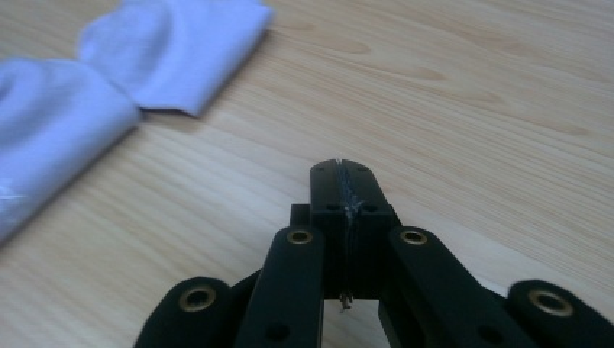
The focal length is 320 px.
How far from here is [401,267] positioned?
0.064 metres

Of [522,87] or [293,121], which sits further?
[522,87]

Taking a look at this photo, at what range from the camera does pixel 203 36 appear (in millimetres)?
176

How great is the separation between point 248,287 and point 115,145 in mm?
125

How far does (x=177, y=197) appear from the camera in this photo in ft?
0.460

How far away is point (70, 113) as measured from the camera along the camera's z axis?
14.9 centimetres

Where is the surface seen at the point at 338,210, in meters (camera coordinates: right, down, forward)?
(0.008, 0.009, 0.078)

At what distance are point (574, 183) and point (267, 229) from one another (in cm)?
15.7

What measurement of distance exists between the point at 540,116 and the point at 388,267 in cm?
17.3

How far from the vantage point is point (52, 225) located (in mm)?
129

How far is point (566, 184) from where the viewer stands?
15.9 centimetres

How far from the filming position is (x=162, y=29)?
0.174m

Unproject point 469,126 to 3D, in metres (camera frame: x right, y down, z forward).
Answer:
(0.092, -0.026, 0.176)

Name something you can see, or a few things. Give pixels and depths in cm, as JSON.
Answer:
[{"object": "socks", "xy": [109, 80], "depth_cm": 16.0}]

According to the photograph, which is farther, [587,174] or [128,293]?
[587,174]

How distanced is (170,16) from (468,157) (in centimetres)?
18.4

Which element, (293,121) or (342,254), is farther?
(293,121)

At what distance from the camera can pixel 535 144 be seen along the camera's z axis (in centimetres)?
17.3
